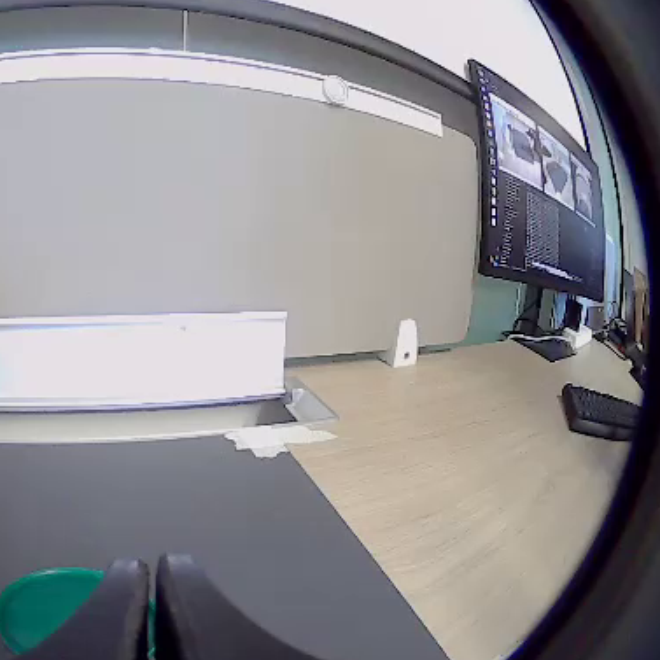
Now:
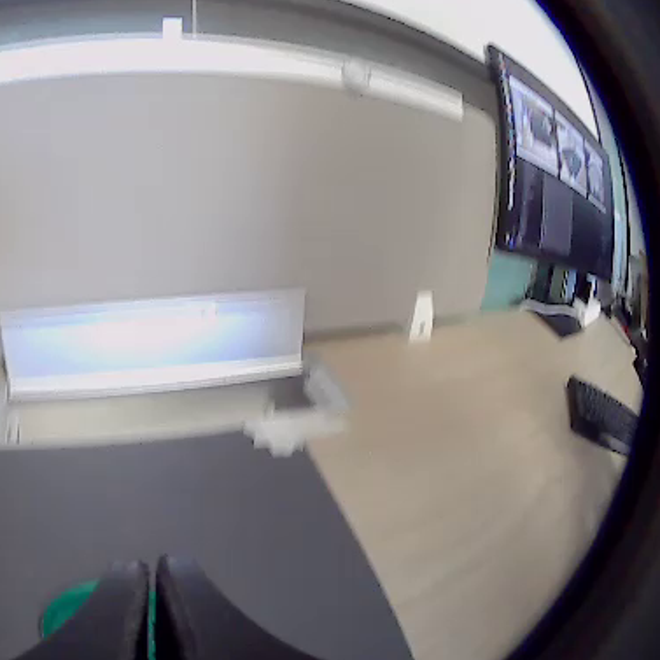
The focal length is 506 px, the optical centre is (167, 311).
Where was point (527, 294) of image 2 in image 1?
[514, 328]
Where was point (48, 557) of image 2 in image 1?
[13, 543]
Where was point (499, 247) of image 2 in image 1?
[484, 274]
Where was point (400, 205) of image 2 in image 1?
[381, 226]
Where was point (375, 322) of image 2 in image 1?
[358, 350]
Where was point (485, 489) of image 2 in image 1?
[486, 485]
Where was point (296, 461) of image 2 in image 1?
[282, 462]
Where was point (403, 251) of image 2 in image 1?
[386, 273]
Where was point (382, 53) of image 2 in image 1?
[363, 76]
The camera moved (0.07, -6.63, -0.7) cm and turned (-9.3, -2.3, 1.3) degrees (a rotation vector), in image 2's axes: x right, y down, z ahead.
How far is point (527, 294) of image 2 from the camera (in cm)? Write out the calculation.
Same point in image 1: (514, 328)
Lens distortion: too large to triangulate
Depth by eye ≈ 68.9 cm
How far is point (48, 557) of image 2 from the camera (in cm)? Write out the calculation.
Same point in image 1: (13, 543)
Lens distortion: too large to triangulate
Depth by eye ≈ 28.5 cm
